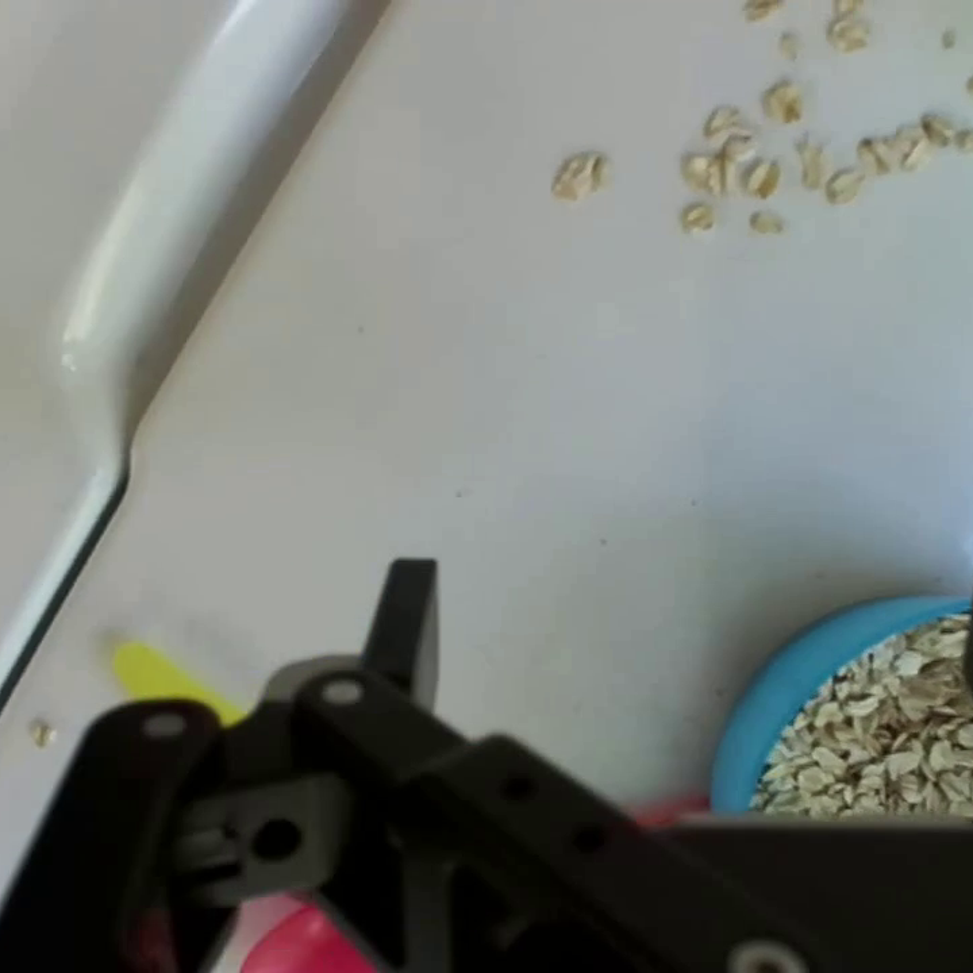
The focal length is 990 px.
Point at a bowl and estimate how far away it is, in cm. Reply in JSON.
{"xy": [766, 710], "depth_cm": 22.5}
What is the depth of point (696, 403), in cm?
25.1
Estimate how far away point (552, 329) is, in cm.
24.6
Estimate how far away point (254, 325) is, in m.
0.24
